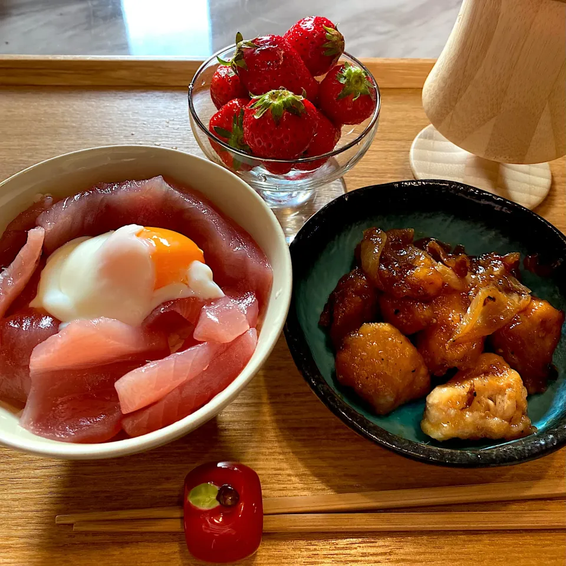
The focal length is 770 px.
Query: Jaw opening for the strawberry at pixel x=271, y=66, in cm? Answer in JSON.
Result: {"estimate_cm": 2.7}
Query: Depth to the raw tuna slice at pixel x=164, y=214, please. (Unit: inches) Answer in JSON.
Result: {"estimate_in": 12.4}
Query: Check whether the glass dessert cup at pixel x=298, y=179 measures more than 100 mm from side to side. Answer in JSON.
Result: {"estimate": false}
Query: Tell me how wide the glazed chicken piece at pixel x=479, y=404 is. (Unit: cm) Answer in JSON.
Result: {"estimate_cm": 2.8}
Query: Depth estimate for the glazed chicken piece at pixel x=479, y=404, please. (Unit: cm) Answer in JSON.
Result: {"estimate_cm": 30.7}
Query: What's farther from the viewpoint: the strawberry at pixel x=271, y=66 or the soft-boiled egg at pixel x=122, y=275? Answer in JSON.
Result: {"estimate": "strawberry"}
